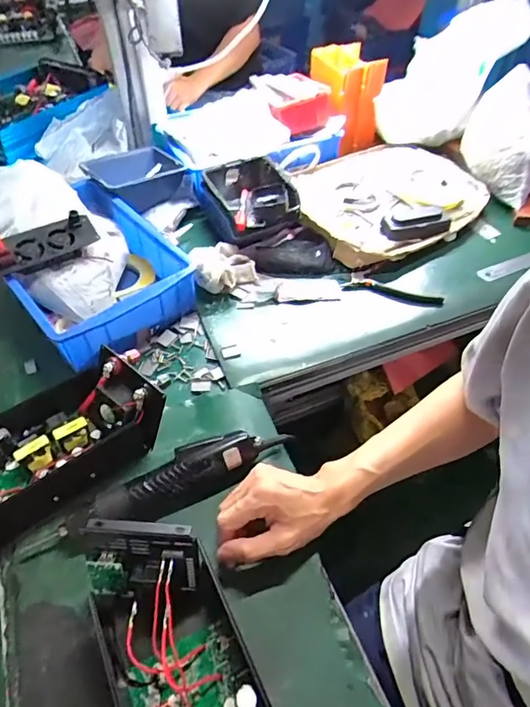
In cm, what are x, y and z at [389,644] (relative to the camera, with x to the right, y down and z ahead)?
(14.2, 33.2, 54.3)

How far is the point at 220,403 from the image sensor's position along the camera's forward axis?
1.888 ft

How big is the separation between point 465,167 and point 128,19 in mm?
558

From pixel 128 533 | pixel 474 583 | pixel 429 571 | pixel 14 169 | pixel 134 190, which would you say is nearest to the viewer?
pixel 128 533

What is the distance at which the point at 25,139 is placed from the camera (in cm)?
84.8

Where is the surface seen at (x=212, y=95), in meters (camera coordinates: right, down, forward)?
(-0.158, -0.775, 1.428)

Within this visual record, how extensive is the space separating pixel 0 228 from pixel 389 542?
0.882m

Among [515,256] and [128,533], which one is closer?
[128,533]

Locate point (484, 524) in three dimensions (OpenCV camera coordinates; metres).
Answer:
(0.217, 0.169, 0.471)

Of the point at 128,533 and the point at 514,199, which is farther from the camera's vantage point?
the point at 514,199

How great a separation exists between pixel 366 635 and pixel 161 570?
27.6 centimetres

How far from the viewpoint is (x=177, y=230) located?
29.51 inches

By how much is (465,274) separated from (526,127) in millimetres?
285

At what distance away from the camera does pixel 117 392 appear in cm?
51.7

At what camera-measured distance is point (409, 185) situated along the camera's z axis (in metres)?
0.808

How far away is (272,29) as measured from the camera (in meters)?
1.791

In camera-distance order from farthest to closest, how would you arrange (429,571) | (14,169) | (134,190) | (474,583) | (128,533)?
(134,190)
(14,169)
(429,571)
(474,583)
(128,533)

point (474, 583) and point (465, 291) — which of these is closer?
point (474, 583)

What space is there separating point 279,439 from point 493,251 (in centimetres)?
45.9

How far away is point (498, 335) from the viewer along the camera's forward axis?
360 mm

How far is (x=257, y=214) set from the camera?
706 mm

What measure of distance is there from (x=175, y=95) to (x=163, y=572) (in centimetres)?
130.1

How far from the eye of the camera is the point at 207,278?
2.162 feet
